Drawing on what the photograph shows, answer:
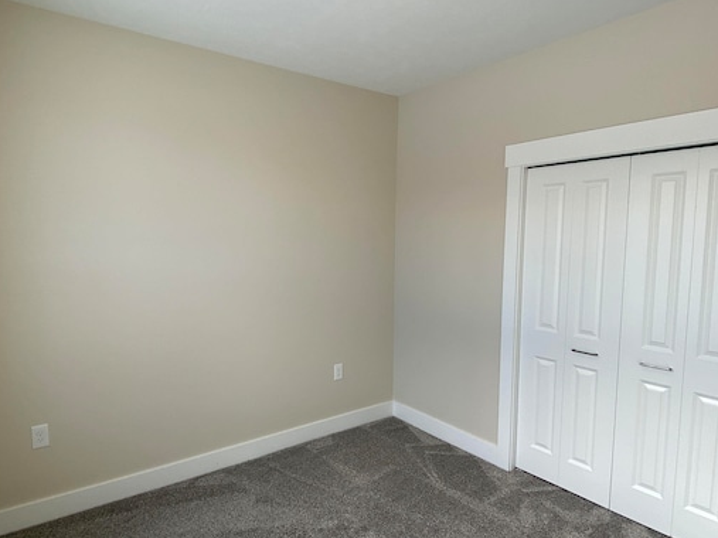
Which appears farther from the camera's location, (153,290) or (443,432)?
(443,432)

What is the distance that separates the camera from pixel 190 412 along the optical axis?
262 centimetres

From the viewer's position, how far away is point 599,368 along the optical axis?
255cm

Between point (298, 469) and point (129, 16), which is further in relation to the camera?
point (298, 469)

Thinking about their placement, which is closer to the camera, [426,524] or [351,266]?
[426,524]

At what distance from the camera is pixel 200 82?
8.30 ft

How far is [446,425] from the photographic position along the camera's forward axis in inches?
129

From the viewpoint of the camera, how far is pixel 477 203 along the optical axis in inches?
119

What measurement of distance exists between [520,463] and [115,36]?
348cm

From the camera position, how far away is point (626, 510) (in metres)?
2.46

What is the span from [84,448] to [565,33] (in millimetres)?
3446

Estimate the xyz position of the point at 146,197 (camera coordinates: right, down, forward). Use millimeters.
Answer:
(-1198, -402, 2368)

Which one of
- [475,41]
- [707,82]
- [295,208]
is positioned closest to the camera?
[707,82]

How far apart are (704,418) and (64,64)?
11.7 feet

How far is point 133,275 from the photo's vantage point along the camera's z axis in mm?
2353

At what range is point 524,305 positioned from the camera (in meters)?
2.85

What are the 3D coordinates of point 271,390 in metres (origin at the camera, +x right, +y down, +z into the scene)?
(-0.62, 0.84, 2.98)

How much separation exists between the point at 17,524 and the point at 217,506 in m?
0.98

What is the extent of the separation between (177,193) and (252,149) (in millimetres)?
576

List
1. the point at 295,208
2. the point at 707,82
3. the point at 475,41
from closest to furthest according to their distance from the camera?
the point at 707,82 → the point at 475,41 → the point at 295,208

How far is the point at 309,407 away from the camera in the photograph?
3.21 m

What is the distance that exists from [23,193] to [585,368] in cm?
314

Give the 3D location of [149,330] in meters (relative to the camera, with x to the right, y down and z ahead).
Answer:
(-1.21, 0.36, 2.43)
